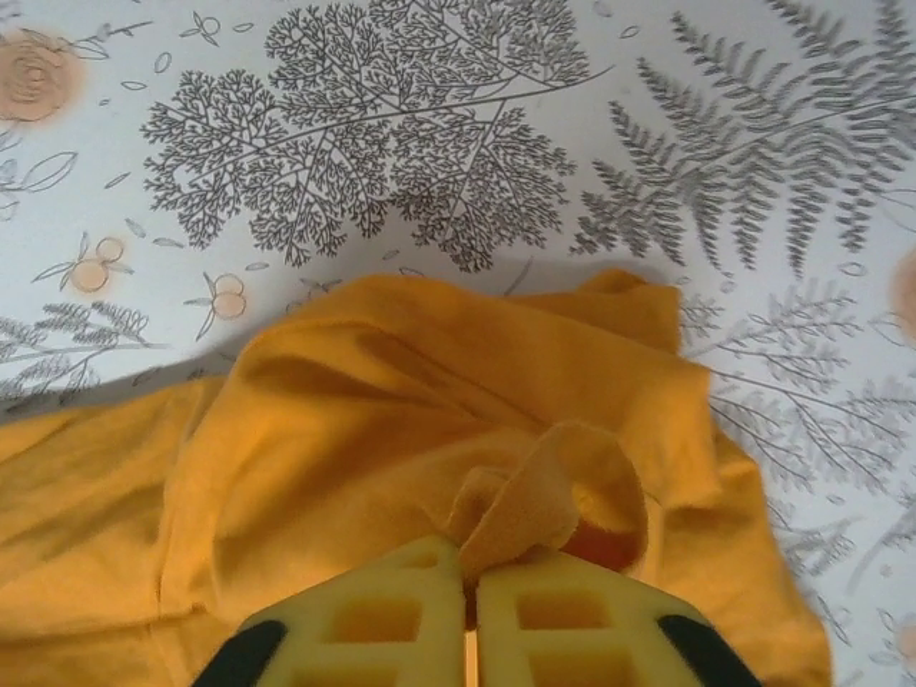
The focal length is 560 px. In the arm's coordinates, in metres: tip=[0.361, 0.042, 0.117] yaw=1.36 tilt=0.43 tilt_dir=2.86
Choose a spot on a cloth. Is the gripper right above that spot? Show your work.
Cloth: pixel (408, 408)
Spot straight below the gripper: (463, 502)
Gap right in the picture ≈ -0.013 m
Gap up in the picture ≈ 0.018 m
Picture right, in the arm's axes = (cos(yaw), sin(yaw)) = (cos(1.36), sin(1.36)) = (0.209, 0.978)
Picture up, in the arm's axes = (-sin(yaw), cos(yaw)) = (-0.978, 0.209)
Move = gap right × picture right + gap up × picture up = -0.013 × (0.209, 0.978) + 0.018 × (-0.978, 0.209) = (-0.020, -0.009) m
Goal = tip + move = (0.361, 0.042) + (-0.020, -0.009) = (0.341, 0.033) m
Distance to move = √((-0.020)² + (-0.009)²) = 0.022 m
Lined up (within 0.02 m)? 0.022 ≥ 0.02, so no
